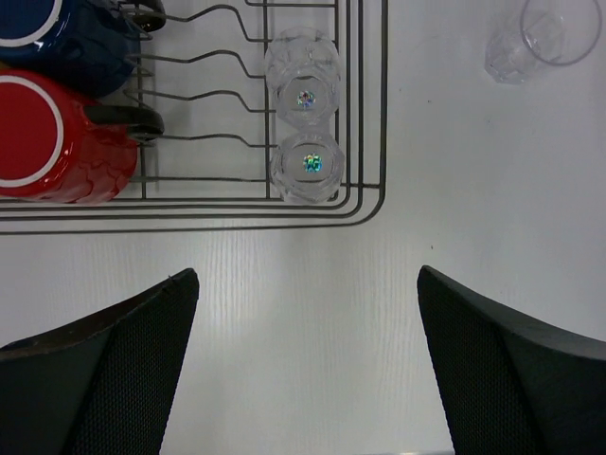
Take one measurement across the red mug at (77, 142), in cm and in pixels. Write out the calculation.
Actual size ≈ 7.6 cm
Endpoints: (71, 202), (82, 96)
Size in the image = √((82 - 71)² + (202 - 96)²) = 107 px
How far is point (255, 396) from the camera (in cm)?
36.0
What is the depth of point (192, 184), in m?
0.343
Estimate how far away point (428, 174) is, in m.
0.351
